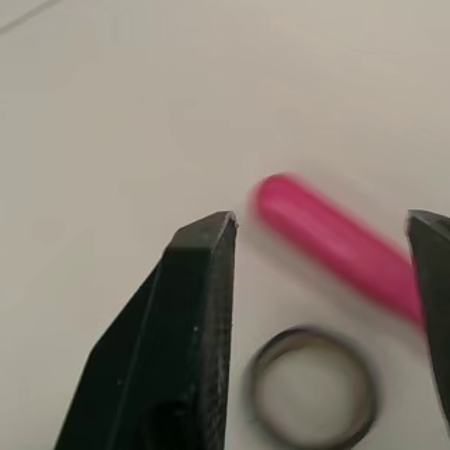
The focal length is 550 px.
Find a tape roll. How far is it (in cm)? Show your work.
Position in the image: (312, 390)
Opposite edges: (264, 344), (359, 439)
Apparent span = √((359 - 264)² + (439 - 344)²) = 134 px
Physical span ≈ 4.1 cm
Distance from the camera = focal length × physical span / apparent span = 550 × 4.1 / 134 = 16.8 cm
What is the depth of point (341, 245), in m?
0.19
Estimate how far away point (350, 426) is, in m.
0.17
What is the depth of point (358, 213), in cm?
21.7
